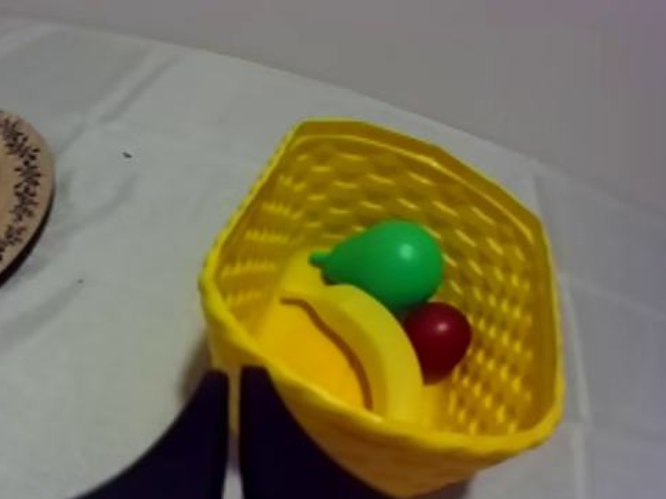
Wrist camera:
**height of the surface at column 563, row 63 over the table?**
Roughly 12.8 cm.

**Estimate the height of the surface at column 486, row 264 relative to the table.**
Roughly 5.4 cm.

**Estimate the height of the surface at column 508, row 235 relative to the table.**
Roughly 7.9 cm.

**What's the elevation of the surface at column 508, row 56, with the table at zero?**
Roughly 10.8 cm.

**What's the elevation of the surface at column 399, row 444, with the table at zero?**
Roughly 10.0 cm.

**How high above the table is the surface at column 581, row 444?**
Roughly 0.0 cm.

